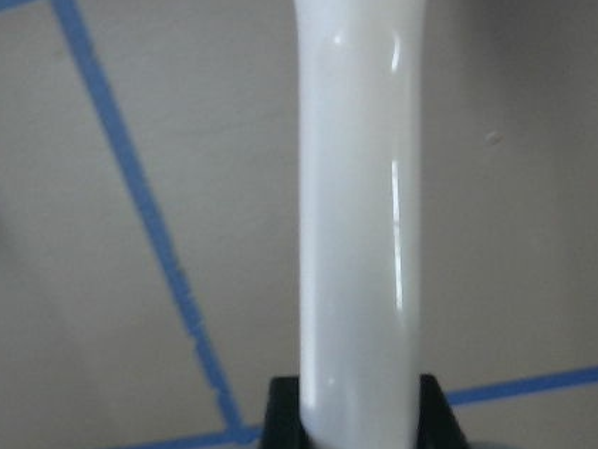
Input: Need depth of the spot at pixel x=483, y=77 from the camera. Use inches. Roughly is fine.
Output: 10 in
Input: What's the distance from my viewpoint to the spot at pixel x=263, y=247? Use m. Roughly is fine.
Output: 0.30 m
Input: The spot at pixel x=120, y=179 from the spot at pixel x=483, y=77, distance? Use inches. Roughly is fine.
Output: 6 in
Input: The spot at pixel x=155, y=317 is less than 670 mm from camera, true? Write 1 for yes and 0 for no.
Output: 1
